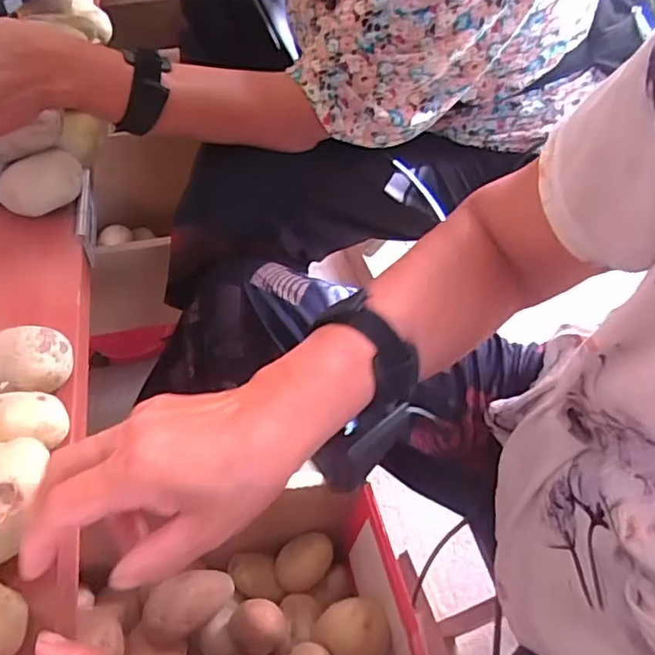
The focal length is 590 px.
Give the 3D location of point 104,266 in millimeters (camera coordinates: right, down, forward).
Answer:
(-288, -79, 719)

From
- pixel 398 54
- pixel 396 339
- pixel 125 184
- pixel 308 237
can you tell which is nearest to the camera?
pixel 396 339

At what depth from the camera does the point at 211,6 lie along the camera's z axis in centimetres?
84.9

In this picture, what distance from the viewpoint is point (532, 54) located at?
0.574 m

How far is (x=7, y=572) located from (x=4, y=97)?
1.065 ft

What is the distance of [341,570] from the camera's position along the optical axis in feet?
1.914

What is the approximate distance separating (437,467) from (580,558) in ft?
0.515

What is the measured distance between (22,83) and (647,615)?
494 millimetres

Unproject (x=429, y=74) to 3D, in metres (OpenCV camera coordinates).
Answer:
(0.083, -0.215, 0.504)

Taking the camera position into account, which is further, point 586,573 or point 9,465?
point 586,573

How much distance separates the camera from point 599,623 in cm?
34.9

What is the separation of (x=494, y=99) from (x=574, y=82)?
0.094 metres

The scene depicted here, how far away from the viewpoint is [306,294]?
1.754ft

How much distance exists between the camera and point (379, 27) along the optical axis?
0.461m

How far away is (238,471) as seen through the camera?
26.1cm

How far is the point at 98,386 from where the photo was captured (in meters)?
0.863

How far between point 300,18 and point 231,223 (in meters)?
0.247

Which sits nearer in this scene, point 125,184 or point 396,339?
point 396,339

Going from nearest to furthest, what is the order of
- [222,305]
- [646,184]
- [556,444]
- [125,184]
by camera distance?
[646,184] < [556,444] < [222,305] < [125,184]

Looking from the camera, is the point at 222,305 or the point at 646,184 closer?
the point at 646,184

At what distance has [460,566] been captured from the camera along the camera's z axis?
2.426ft

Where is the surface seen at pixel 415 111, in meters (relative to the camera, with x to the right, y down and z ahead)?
(0.074, -0.192, 0.526)

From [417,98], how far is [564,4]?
165 millimetres
